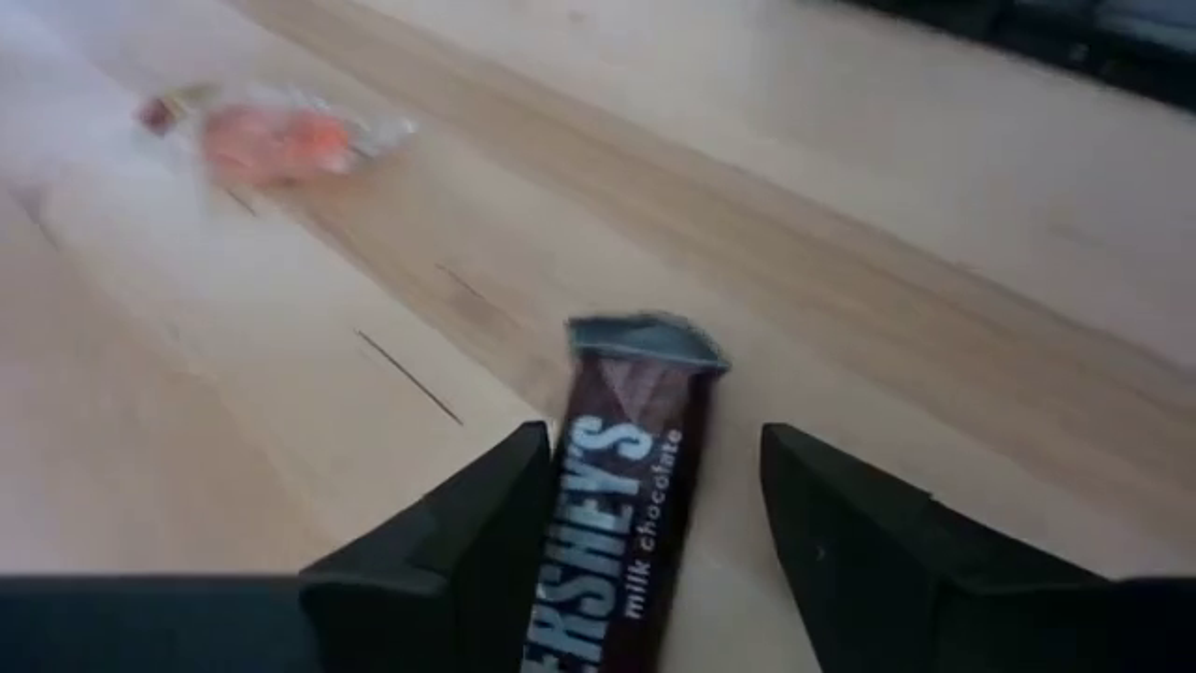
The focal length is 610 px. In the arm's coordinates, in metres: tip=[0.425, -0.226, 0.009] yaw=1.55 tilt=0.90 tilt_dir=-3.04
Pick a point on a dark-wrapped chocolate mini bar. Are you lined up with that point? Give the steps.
Dark-wrapped chocolate mini bar: at (621, 515)
Spot straight below the gripper: (659, 447)
Offset right in the picture ≈ -0.007 m
Offset up in the picture ≈ -0.013 m
Picture right, in the arm's axes = (cos(yaw), sin(yaw)) = (cos(1.55), sin(1.55)) = (0.021, 1.000)
Picture up, in the arm's axes = (-sin(yaw), cos(yaw)) = (-1.000, 0.021)
Move = offset right × picture right + offset up × picture up = -0.007 × (0.021, 1.000) + (-0.013) × (-1.000, 0.021) = (0.013, -0.007) m
New position = tip + move = (0.425, -0.226) + (0.013, -0.007) = (0.438, -0.233) m
Distance to move = √(0.013² + (-0.007)²) = 0.015 m
Lined up (within 0.02 m)? 0.015 < 0.02, so yes
